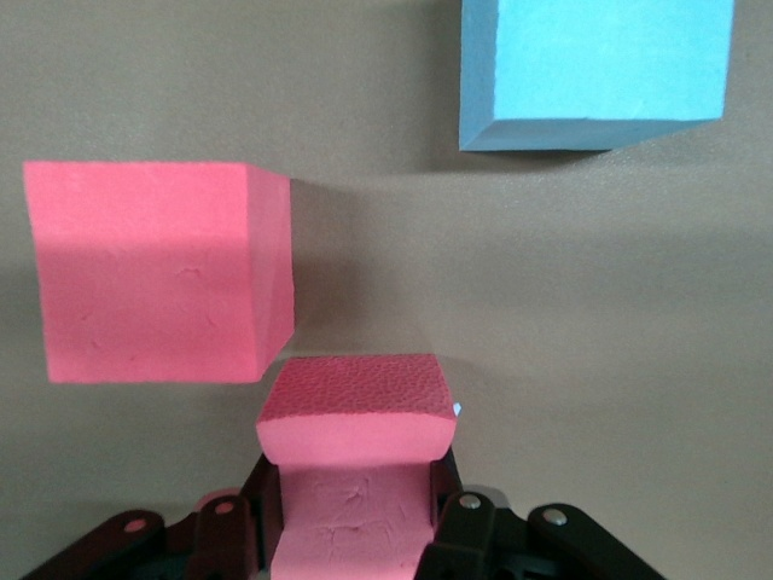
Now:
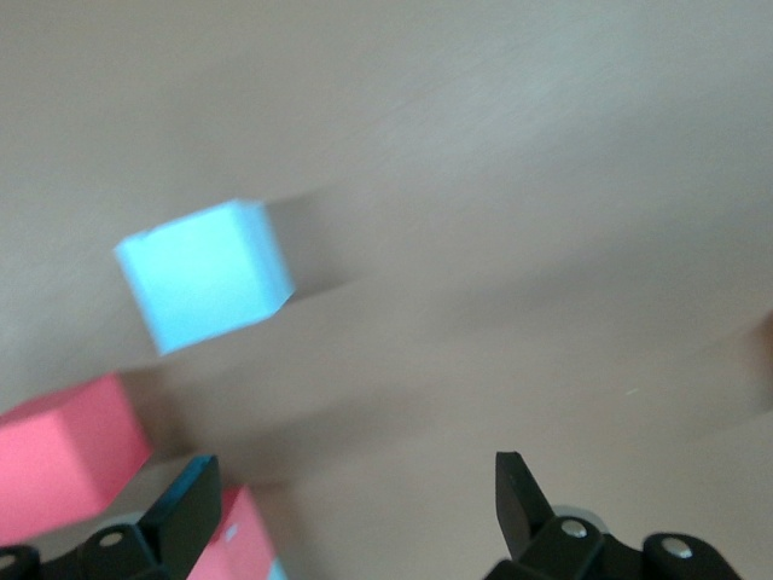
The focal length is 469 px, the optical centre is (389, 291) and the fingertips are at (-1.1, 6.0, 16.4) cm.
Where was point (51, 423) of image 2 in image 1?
[244, 174]
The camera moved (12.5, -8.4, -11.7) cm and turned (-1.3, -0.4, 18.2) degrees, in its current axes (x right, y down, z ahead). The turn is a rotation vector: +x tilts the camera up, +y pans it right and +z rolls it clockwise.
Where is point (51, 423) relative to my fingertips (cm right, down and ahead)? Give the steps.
Same point in image 1: (244, 174)
Lens distortion: small
With the camera's turn undone = (244, 174) rotated by (1.3, 0.4, -18.2) degrees = (216, 214)
Shift in y = 214 - 423 = -209 px
Pixels from centre = 214 - 291 = -77 px
Depth = (focal length · move down - pixels from centre · move ahead) / shift = (469 · (-8.4) - (-77) · (-11.7)) / (-209) = (-3939.6 - 900.9) / (-209) = -4840.5 / (-209) = 23.2 cm
Right of the camera ≈ -17.0 cm
Down from the camera ≈ 6.6 cm
Offset = (right, down, depth) - fingertips = (-17.0, 6.6, 23.2) - (-1.1, 6.0, 16.4) = (-15.9, 0.6, 6.8) cm
Between the fingers? no
